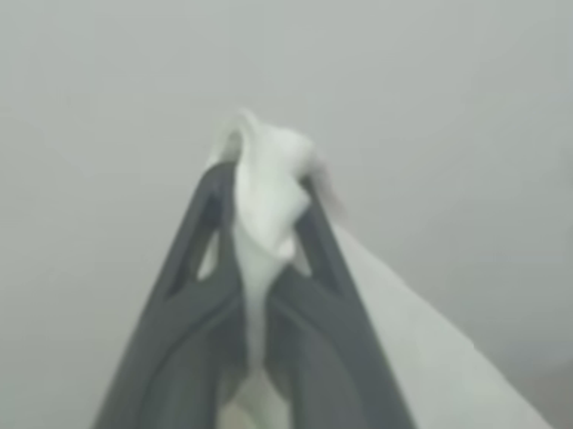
Question: Looking at this photo, is the spot at x=185, y=39 or the spot at x=364, y=139 farther from where the picture was taken?
Answer: The spot at x=364, y=139 is further away.

Question: Looking at this photo, is the spot at x=105, y=280 or the spot at x=437, y=150 farther from where the picture was taken?
Answer: The spot at x=437, y=150 is further away.

Question: If I'm looking through this camera, how far away is the spot at x=419, y=102?
Answer: It's roughly 70.8 cm from the lens.

